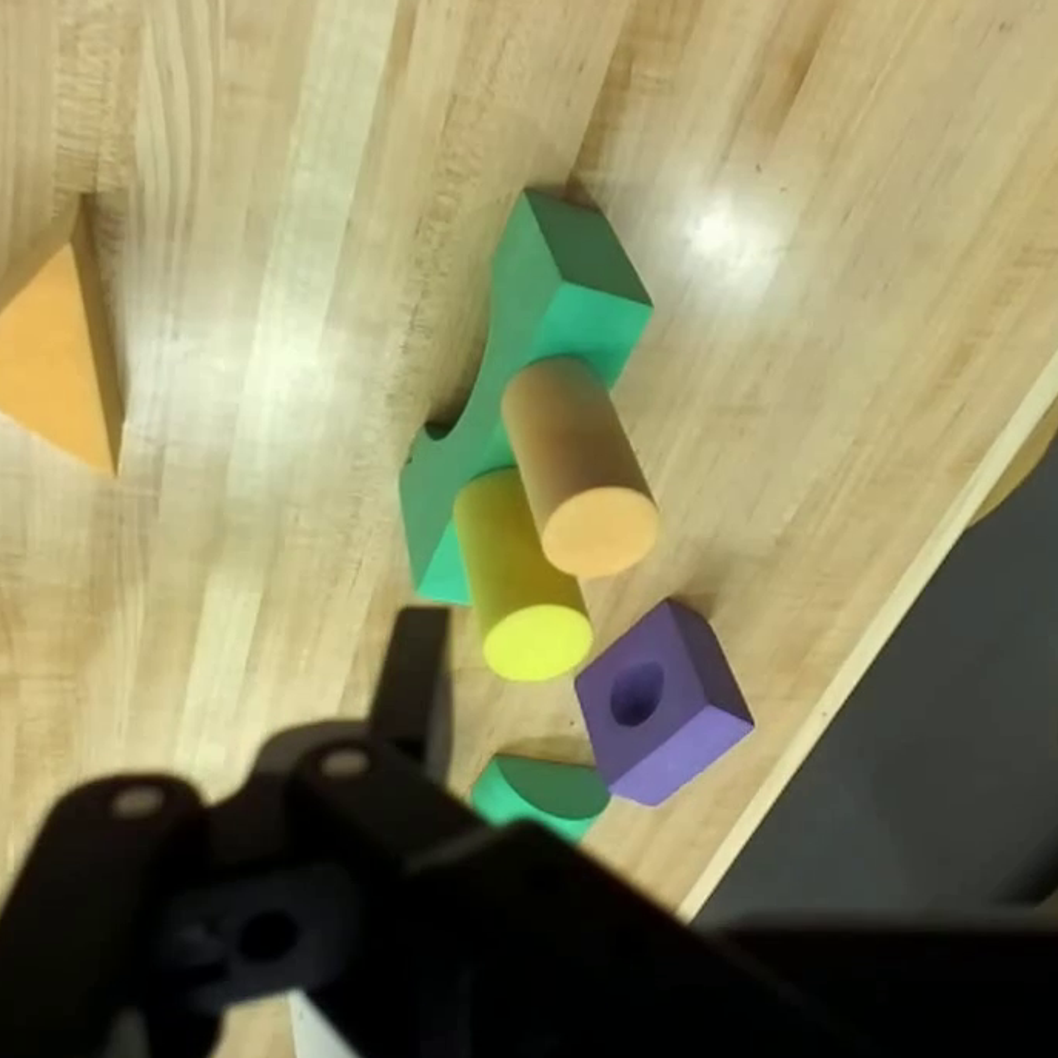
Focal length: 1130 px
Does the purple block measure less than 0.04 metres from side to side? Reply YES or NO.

NO

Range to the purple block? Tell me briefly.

Around 0.559 metres.

